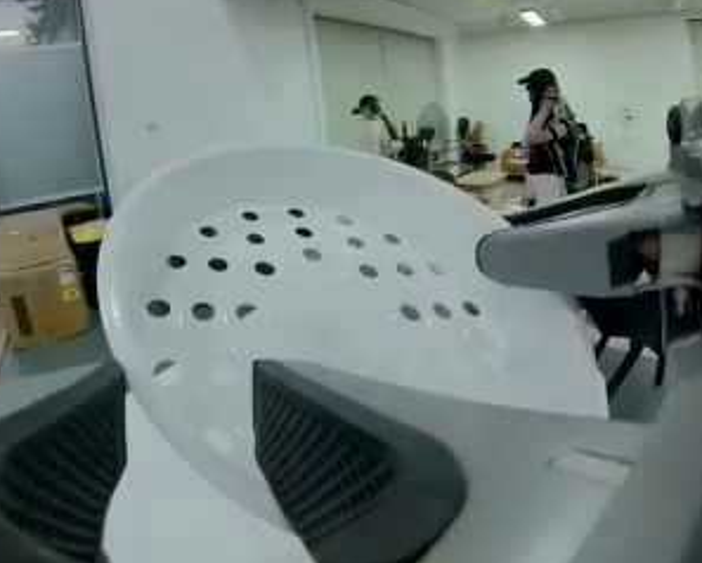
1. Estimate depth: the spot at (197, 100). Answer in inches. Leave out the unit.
95.8
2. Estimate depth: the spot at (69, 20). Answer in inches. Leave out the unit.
62.6
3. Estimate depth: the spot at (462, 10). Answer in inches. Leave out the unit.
195.9
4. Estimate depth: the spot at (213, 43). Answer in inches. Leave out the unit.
94.0
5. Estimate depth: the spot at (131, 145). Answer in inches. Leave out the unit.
83.1
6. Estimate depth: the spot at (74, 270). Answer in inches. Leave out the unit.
61.7
